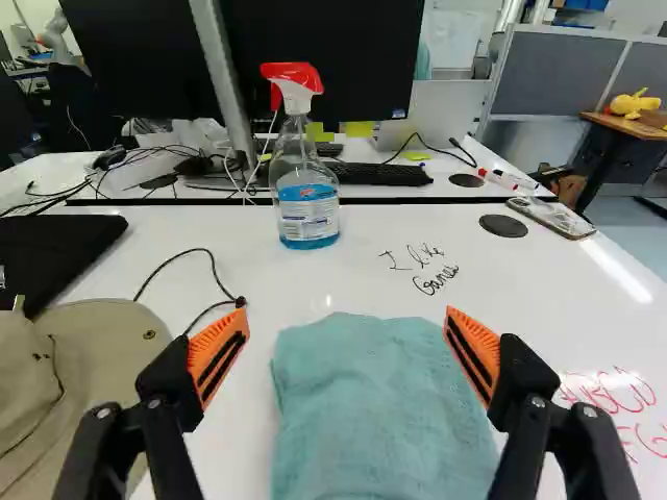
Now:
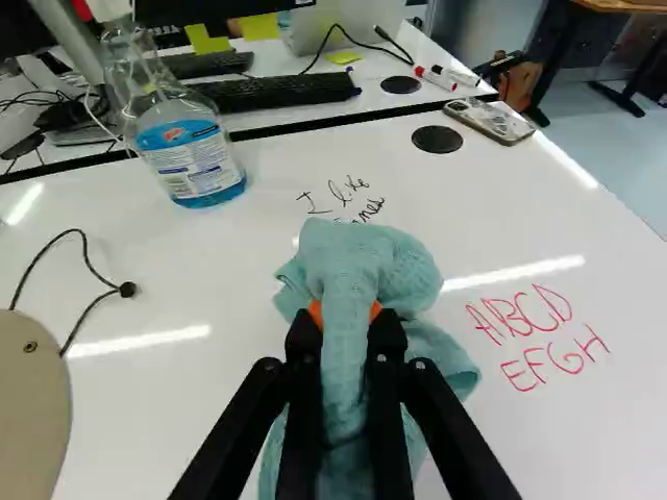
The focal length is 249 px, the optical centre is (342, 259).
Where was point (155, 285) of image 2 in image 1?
[262, 303]
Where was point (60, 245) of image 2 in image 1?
[184, 259]
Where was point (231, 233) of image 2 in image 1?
[325, 273]
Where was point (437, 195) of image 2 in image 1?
[508, 271]
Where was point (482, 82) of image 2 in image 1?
[540, 186]
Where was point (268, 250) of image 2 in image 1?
[356, 292]
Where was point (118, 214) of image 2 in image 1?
[235, 243]
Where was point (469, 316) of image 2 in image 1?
hidden
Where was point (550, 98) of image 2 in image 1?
[596, 207]
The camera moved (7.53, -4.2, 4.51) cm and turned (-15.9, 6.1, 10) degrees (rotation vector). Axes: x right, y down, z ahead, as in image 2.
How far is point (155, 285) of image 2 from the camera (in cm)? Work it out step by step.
Same point in image 1: (262, 303)
Lens distortion: small
Without the rotation = (262, 303) rotated by (15.9, -6.1, -10) degrees = (236, 250)
Disparity in x = 236 - 155 = 81 px
Pixels from centre = 236 - 342 = -106 px
Depth = (focal length * move right - pixels from centre * move ahead) / disparity = (249 * 7.53 - (-106) * 4.51) / 81 = (1874.97 - (-478.06)) / 81 = 2353.03 / 81 = 29.0 cm
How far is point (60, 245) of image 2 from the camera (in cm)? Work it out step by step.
Same point in image 1: (184, 259)
Lens distortion: too large to triangulate
Depth ≈ 31.6 cm
